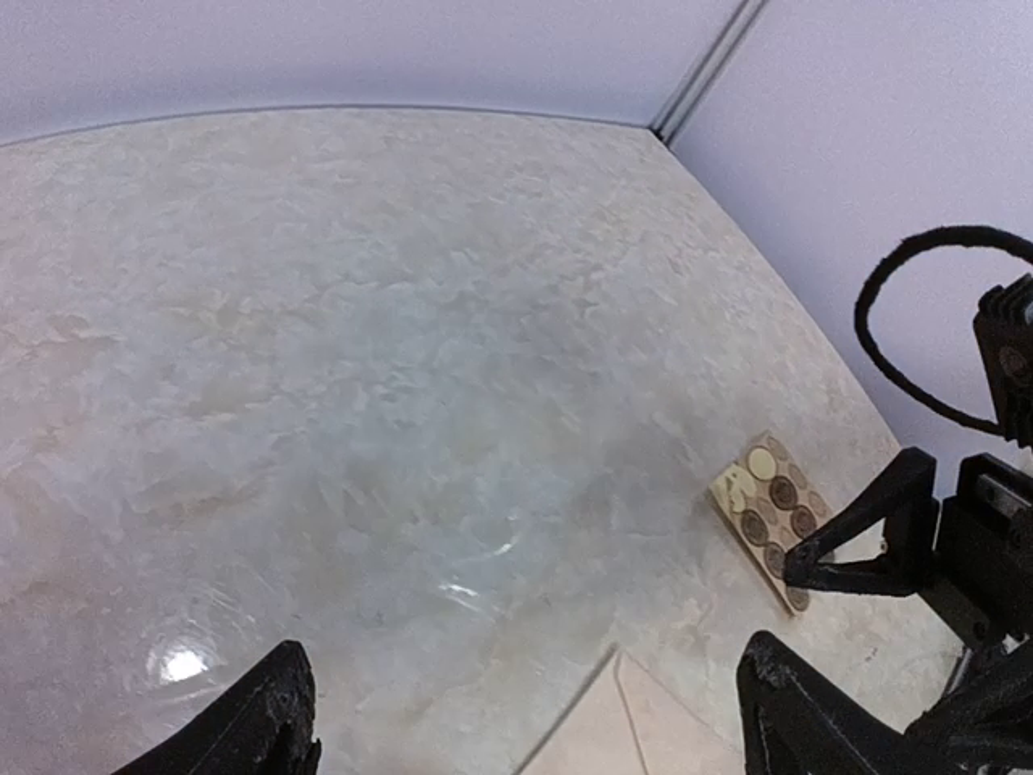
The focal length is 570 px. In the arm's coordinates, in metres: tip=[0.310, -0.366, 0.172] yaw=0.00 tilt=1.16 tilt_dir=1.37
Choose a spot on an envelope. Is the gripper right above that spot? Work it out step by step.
Envelope: pixel (625, 727)
Spot straight below the gripper: (373, 721)
Error right in the picture: about 0.125 m
Error up in the picture: about 0.000 m
Picture right, in the arm's axes = (cos(yaw), sin(yaw)) = (cos(0.00), sin(0.00)) = (1.000, 0.000)
Picture up, in the arm's axes = (-sin(yaw), cos(yaw)) = (0.000, 1.000)
Move = error right * picture right + error up * picture up = 0.125 * (1.000, 0.000) + 0.000 * (0.000, 1.000) = (0.125, 0.000) m
Goal = tip + move = (0.310, -0.366) + (0.125, 0.000) = (0.435, -0.366) m
Distance to move = sqrt(0.125^2 + 0.000^2) = 0.125 m
Lined up (within 0.02 m)? 0.125 >= 0.02, so no
